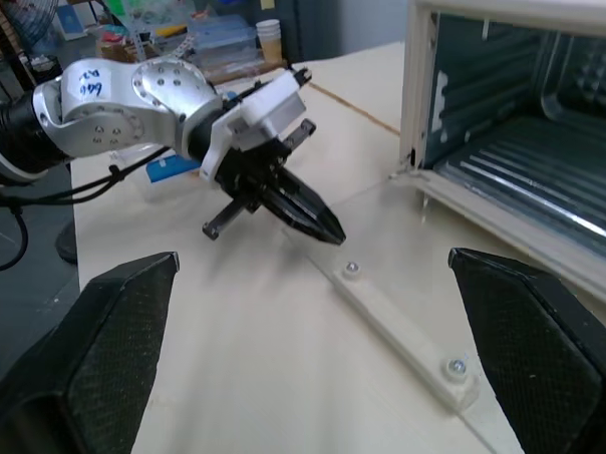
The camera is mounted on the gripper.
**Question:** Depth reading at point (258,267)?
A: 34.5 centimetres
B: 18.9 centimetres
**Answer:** A

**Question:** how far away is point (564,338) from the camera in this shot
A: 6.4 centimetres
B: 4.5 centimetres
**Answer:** A

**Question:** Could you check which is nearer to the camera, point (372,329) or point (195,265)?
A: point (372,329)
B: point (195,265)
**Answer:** A

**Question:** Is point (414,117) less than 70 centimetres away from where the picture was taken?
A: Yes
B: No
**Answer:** A

